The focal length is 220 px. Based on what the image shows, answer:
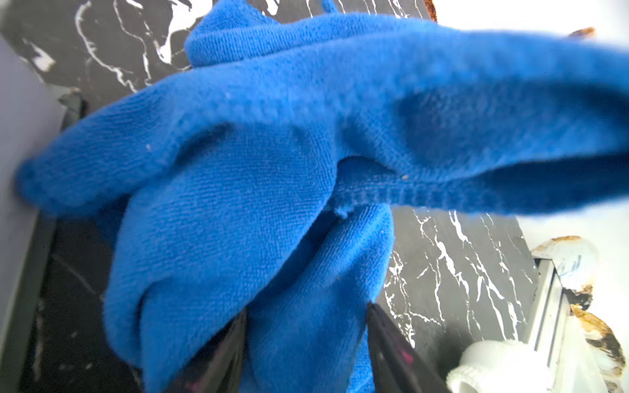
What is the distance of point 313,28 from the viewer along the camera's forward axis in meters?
0.076

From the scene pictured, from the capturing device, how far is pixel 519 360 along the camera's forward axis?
14.4 cm

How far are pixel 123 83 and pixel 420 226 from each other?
195 mm

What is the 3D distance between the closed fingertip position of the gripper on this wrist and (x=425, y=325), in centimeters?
10.5

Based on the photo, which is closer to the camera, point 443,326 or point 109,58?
point 109,58

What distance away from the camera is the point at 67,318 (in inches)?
2.65

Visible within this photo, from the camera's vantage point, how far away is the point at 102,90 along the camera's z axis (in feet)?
0.280

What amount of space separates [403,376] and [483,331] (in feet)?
0.622

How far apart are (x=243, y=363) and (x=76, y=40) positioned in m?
0.129

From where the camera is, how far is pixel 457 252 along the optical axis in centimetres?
19.3

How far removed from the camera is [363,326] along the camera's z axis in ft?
0.278

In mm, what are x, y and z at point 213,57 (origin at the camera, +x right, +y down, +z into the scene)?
(-35, -46, 81)

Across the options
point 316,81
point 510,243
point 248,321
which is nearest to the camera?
point 316,81

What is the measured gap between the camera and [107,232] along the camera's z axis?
0.075 metres

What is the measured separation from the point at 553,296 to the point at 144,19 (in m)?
0.465

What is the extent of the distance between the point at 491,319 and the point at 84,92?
0.314 metres

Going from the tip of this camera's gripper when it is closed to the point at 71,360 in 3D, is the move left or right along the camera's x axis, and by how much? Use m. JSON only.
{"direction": "left", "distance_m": 0.072}

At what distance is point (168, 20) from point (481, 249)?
0.289 m

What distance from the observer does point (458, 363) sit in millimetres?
165

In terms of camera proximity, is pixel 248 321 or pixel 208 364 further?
pixel 248 321

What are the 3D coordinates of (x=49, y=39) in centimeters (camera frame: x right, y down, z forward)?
(-9.3, -5.1, 7.8)

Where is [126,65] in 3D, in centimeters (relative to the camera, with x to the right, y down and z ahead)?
(-7.5, -4.9, 9.1)

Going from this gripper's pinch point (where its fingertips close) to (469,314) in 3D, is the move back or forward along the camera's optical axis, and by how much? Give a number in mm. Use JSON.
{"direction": "forward", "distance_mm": 90}

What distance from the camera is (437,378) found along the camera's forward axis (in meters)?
0.060

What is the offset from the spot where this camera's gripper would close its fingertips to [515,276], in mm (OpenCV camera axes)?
(226, 36, 145)

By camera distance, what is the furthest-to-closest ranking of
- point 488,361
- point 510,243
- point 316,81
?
point 510,243, point 488,361, point 316,81
